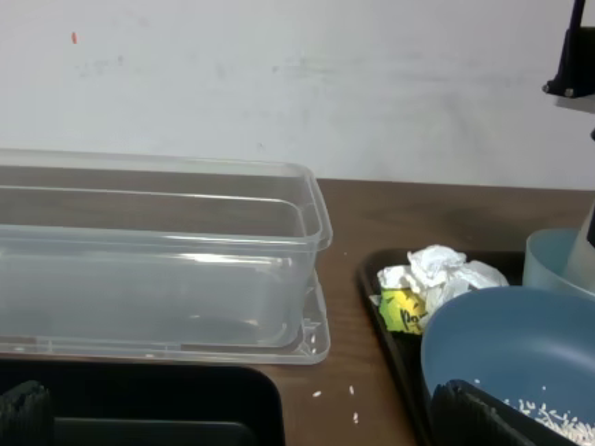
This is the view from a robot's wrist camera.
Q: how much do we shift the wrist sideways to center the fingers on the small bowl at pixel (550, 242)
A: 27.4 cm to the right
Q: How far does the hand need to go straight ahead to be even with the small bowl?
A: About 28.4 cm
